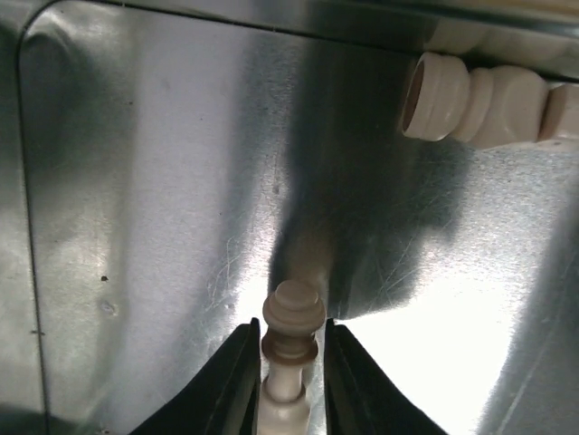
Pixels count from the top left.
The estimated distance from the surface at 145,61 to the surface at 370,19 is 2.3 inches.
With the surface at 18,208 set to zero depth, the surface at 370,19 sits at -1.1 inches.
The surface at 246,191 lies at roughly 4.0 inches from the camera.
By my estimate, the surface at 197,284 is 4.5 inches from the camera.
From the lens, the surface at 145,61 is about 3.7 inches away.
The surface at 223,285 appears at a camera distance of 4.4 inches.
